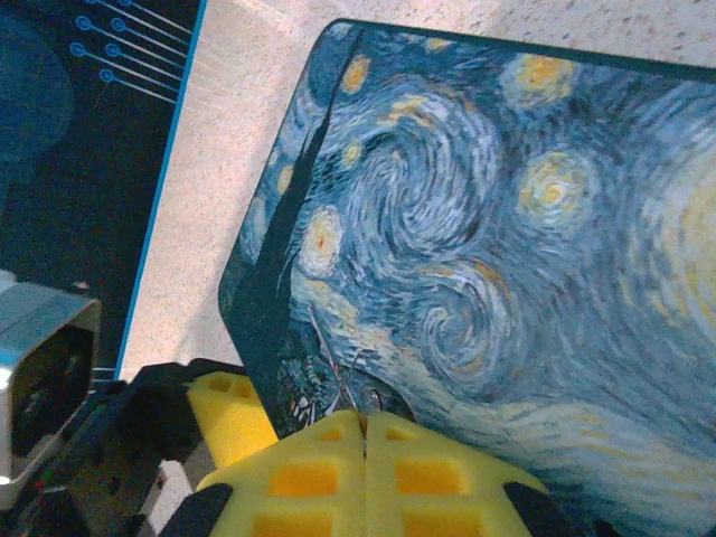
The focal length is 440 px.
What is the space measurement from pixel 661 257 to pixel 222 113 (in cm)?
48.4

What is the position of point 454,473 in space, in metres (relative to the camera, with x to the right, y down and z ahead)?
(0.015, 0.033, 0.071)

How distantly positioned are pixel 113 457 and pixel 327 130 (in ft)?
0.48

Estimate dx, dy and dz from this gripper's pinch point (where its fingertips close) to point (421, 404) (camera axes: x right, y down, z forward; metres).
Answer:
(0.013, -0.005, 0.006)

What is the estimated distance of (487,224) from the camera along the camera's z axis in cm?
9.4

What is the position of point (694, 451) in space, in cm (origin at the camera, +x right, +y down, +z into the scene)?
(4.7, 2.5, 6.1)

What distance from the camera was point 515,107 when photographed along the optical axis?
0.09 m

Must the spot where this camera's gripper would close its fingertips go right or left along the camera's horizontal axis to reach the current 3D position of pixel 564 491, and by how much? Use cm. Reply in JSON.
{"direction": "right", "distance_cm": 3.3}

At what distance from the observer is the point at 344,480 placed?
66mm

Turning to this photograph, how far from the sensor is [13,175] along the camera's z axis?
580 mm

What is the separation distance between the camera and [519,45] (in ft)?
0.31

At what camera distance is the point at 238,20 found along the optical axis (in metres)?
0.49

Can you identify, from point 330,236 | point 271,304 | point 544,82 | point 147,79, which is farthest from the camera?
point 147,79

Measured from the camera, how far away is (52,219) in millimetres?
613

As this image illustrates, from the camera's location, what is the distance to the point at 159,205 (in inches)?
24.29

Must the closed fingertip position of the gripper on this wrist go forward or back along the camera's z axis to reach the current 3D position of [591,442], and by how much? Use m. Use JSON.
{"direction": "back", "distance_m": 0.022}

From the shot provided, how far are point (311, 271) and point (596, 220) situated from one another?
88 mm

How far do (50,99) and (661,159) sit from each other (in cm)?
73.5

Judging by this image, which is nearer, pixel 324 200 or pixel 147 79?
pixel 324 200

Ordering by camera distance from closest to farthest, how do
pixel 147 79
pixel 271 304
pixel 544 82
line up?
pixel 544 82 → pixel 271 304 → pixel 147 79

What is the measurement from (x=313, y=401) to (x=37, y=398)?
8.0cm

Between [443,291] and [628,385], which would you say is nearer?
[628,385]

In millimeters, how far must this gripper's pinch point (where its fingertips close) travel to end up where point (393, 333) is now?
27

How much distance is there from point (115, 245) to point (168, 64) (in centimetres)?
29.1

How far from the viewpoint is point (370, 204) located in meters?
0.13

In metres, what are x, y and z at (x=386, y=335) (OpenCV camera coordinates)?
(0.007, 0.016, 0.112)

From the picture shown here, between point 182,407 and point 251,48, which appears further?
point 251,48
